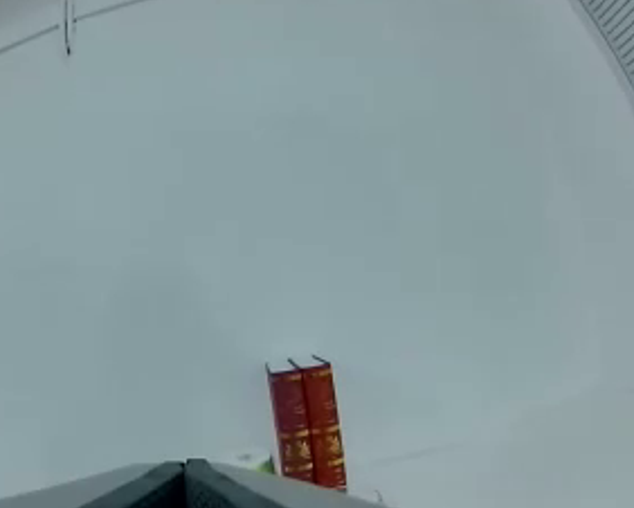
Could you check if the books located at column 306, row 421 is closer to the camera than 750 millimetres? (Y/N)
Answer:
Y.
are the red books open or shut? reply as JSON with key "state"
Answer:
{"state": "shut"}
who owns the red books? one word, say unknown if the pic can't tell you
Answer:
Unknown
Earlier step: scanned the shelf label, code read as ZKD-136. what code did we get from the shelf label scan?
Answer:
The shelf label code was ZKD-136.
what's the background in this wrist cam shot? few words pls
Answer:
plain pale grey-white surface
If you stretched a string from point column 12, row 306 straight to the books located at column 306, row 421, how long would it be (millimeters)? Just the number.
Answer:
728
